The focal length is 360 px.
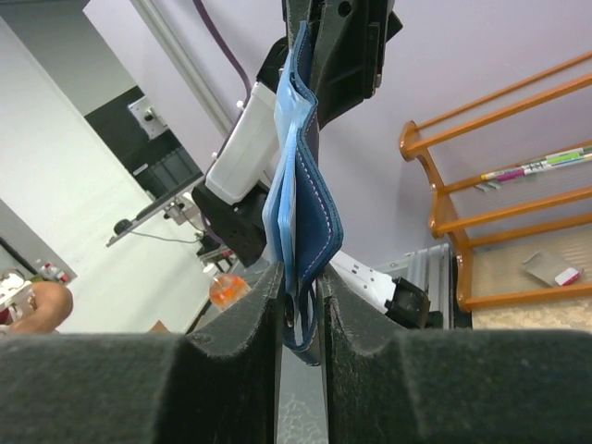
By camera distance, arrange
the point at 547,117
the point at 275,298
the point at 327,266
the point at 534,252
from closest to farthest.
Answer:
the point at 275,298 → the point at 327,266 → the point at 547,117 → the point at 534,252

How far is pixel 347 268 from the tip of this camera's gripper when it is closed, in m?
0.39

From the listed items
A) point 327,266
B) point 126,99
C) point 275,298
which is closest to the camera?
point 275,298

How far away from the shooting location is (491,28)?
0.54 meters

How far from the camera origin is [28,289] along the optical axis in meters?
0.86

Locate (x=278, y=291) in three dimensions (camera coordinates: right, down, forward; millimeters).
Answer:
(-7, 21, 117)

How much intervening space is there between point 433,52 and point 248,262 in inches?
17.46

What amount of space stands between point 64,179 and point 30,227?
41.1 cm

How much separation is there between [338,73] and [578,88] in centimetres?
38.7

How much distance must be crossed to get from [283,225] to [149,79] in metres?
1.03

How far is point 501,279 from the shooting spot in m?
0.64

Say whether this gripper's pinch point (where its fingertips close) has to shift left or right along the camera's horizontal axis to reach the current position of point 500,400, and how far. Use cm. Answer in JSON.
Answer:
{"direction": "right", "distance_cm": 1.8}

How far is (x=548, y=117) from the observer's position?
0.58 metres

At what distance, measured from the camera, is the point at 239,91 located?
73.4 centimetres

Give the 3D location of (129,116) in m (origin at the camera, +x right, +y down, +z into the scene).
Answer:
(-0.543, -0.347, 1.129)

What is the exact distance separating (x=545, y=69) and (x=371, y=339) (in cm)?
64.7

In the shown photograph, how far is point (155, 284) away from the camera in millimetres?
2878

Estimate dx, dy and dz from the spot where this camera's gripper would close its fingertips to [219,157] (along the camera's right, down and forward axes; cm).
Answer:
(-10.3, -10.3, 31.1)

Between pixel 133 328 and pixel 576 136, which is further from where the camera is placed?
pixel 133 328

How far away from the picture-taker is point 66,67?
2715 millimetres

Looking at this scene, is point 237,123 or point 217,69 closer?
point 237,123

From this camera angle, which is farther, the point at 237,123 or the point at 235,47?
the point at 235,47

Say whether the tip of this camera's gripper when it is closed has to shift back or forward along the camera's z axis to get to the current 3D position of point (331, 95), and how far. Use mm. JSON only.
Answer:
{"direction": "forward", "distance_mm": 97}

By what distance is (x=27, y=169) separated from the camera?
2363mm

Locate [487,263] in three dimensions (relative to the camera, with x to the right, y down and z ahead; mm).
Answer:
(354, 69, 691)

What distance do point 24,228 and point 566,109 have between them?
281.2 centimetres

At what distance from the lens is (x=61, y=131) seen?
259.3 cm
